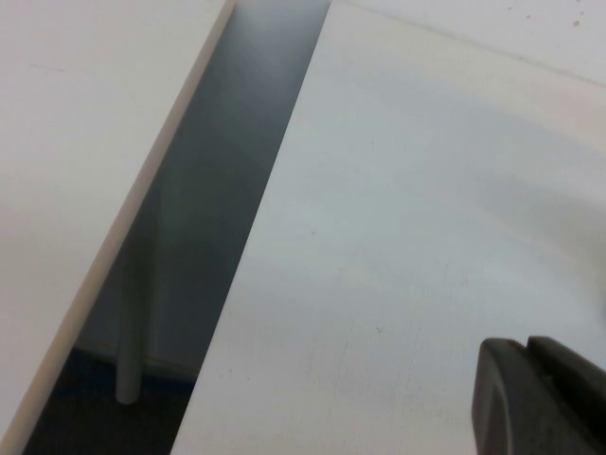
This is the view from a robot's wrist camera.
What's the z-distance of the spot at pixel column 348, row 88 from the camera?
439 mm
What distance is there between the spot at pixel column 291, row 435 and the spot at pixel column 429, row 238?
156 mm
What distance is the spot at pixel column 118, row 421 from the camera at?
921 mm
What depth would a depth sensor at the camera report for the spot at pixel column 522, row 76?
531 mm
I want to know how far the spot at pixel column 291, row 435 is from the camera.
234 mm
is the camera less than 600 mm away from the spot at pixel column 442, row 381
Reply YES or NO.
YES
